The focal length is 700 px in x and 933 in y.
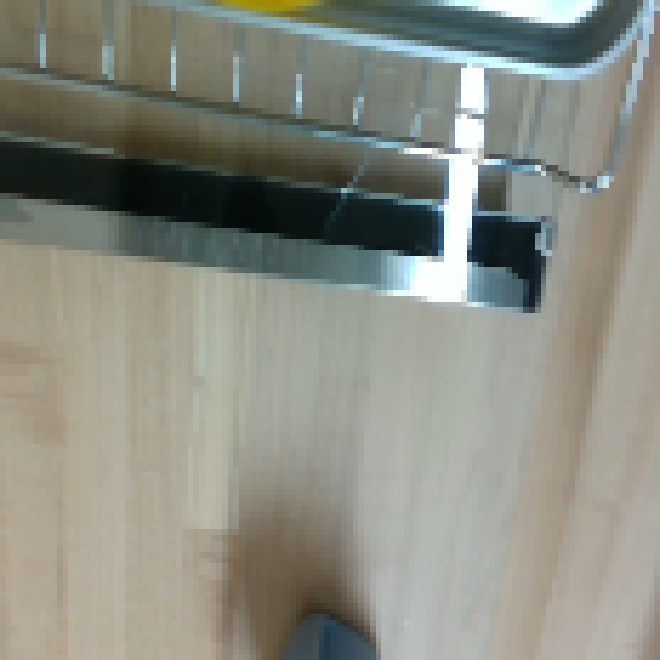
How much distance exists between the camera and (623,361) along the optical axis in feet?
1.323

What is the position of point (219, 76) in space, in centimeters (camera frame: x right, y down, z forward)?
(-5.0, -8.6, 31.7)

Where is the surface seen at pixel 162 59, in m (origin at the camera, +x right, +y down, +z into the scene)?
(-0.074, -0.090, 0.310)

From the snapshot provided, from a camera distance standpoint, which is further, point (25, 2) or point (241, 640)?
point (241, 640)

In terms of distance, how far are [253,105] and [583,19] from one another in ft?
0.481

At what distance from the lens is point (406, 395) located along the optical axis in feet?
1.289

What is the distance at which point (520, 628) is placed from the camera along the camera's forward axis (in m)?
0.456

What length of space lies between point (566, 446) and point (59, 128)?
0.304m

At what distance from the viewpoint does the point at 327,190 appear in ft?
1.063

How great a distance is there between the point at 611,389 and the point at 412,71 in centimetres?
18.7

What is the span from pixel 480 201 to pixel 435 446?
0.367 feet

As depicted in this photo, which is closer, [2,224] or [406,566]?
[2,224]

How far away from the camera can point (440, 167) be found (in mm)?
335

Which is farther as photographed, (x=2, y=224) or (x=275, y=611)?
(x=275, y=611)

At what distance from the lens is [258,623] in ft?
1.432

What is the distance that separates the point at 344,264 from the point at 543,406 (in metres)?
0.152

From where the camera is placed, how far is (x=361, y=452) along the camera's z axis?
0.402 m

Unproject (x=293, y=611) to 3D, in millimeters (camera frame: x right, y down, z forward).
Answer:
(-23, 130, 435)

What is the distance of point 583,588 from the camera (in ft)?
1.477

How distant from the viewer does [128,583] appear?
1.375 ft

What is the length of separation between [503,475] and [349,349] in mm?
114
